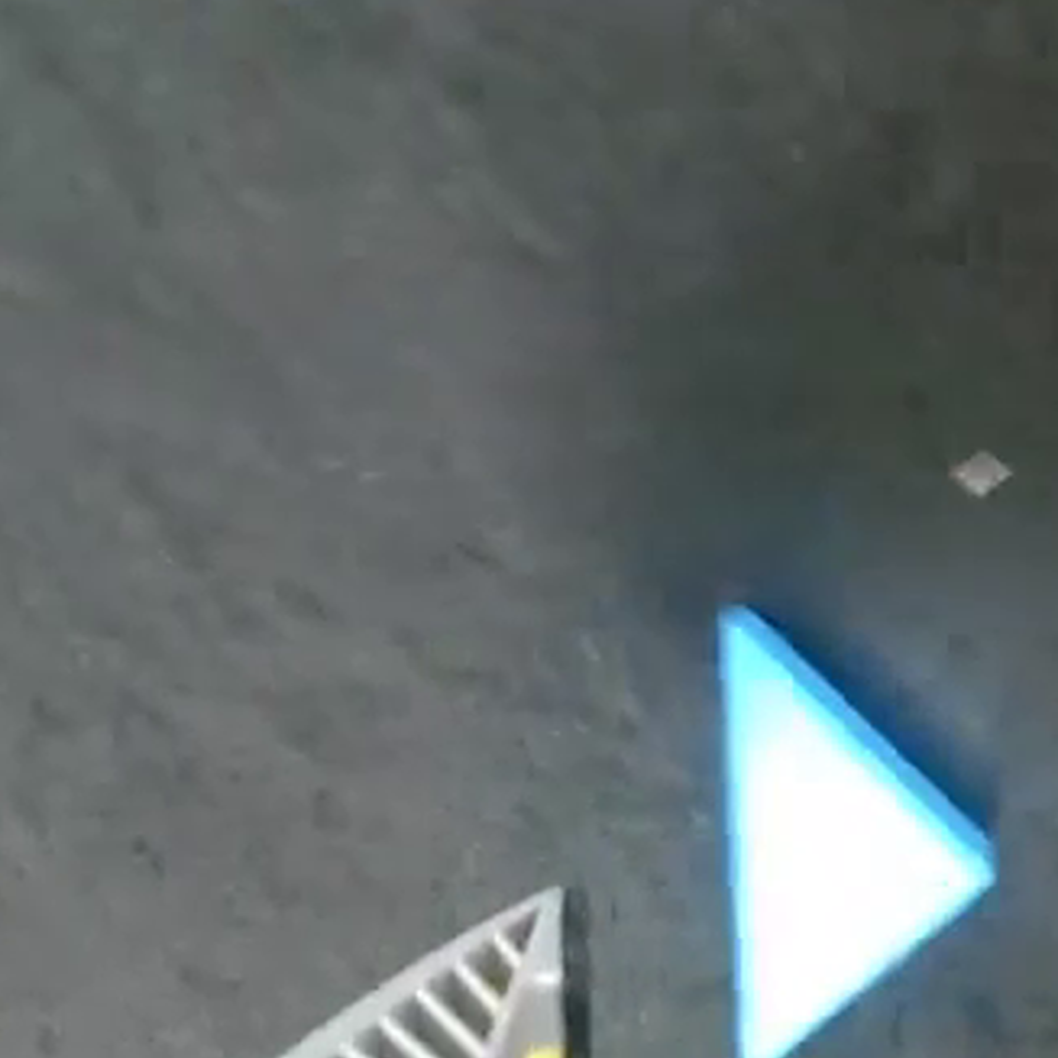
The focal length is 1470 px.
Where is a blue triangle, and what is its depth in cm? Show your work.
Location: (826, 846)
Opposite edges: (727, 840), (986, 827)
Apparent span = √((986 − 727)² + (840 − 827)²) = 259 px
Physical span ≈ 2.6 cm
Distance from the camera = focal length × physical span / apparent span = 1470 × 2.6 / 259 = 14.8 cm
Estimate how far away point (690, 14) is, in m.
0.13
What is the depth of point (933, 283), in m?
0.13
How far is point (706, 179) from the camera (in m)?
0.13
